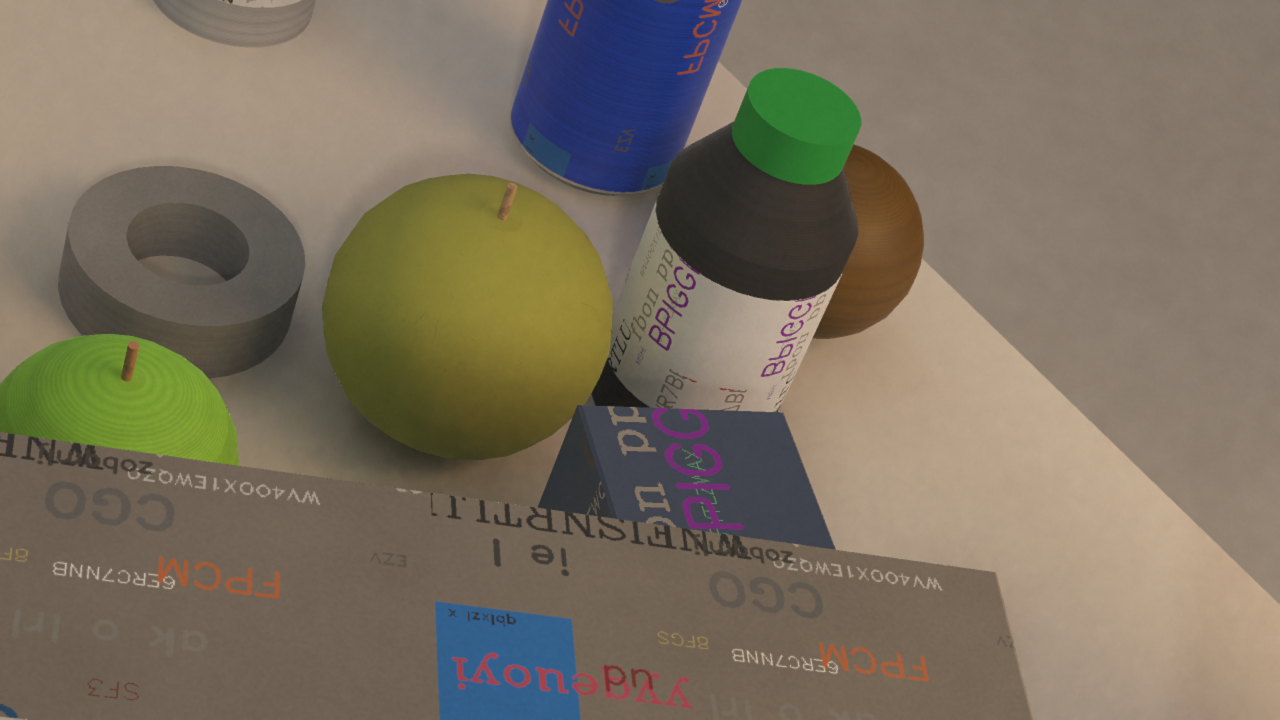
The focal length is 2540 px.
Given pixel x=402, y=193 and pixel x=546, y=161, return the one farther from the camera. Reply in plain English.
Pixel x=546, y=161, I'd say.
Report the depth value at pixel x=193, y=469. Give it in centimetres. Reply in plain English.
37.5 cm.
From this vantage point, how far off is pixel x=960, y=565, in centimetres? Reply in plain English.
About 68.8 cm from the camera.
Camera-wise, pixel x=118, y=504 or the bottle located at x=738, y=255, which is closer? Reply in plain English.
That would be pixel x=118, y=504.
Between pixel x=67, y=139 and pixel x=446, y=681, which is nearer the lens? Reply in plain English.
That would be pixel x=446, y=681.
